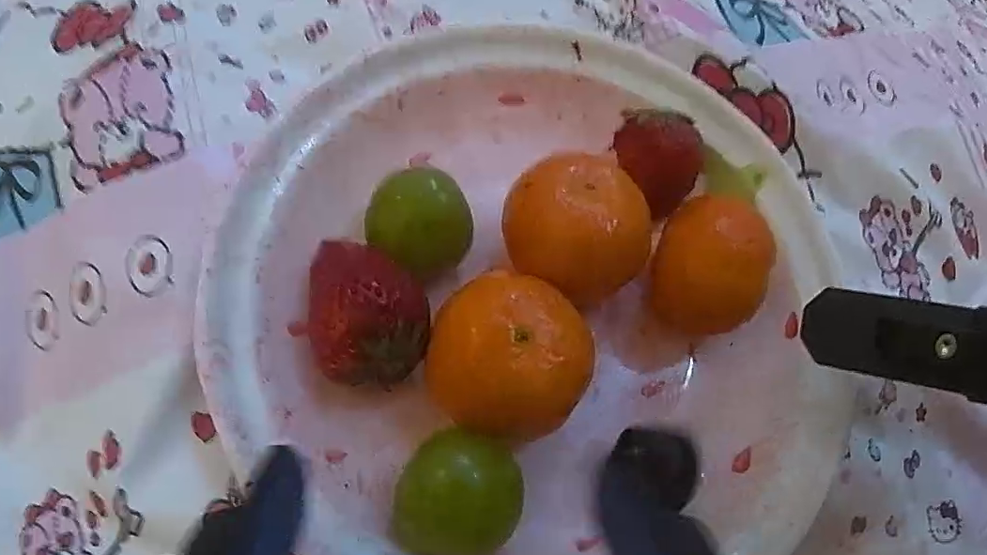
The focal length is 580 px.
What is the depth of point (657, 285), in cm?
16.1
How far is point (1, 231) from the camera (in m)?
0.151
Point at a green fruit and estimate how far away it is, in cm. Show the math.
Position in the image: (458, 497)
Edges: (398, 479), (520, 516)
Span in pixels = √((520 - 398)² + (516 - 479)²) = 127 px
Physical span ≈ 3.0 cm
Distance from the camera = focal length · physical span / span in pixels = 580 · 3.0 / 127 = 13.7 cm
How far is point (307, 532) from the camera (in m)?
0.126
